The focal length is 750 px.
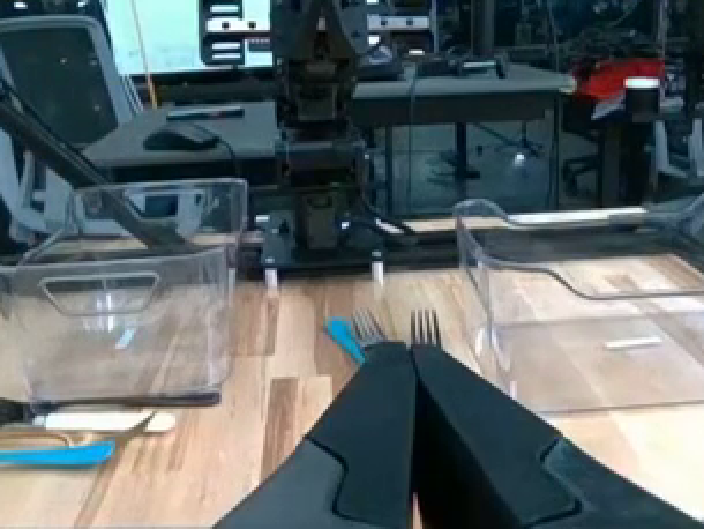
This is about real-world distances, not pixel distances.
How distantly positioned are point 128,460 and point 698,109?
2231 mm

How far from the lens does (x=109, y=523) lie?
0.405 meters

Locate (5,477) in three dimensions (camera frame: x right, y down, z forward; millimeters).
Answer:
(-209, 128, 451)

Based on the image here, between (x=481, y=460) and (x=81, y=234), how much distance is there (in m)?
0.720

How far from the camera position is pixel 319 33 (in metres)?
0.551

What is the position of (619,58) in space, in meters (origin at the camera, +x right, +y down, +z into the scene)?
(0.951, -0.731, 2.638)

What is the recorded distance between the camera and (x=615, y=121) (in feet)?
8.540

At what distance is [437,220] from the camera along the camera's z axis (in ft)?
2.993

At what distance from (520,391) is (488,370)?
0.154 feet

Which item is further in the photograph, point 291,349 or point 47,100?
point 47,100

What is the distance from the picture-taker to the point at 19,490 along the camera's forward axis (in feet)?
1.429

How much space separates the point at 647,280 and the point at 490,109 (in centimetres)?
50.3

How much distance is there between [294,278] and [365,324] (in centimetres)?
14.6

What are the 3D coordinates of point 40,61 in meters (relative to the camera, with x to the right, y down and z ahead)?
(-0.915, -0.597, 2.164)

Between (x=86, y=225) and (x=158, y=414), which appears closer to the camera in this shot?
(x=158, y=414)

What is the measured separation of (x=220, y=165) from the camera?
3.721 feet

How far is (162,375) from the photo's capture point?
1.747 feet

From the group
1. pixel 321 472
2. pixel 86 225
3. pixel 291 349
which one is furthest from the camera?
pixel 86 225

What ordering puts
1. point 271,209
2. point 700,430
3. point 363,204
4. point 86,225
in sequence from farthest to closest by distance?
point 271,209 > point 363,204 > point 86,225 > point 700,430

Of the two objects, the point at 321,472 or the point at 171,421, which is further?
the point at 171,421

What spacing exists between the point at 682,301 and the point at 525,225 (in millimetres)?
363

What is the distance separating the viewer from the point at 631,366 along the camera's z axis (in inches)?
19.33

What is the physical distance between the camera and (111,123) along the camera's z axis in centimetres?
218.9
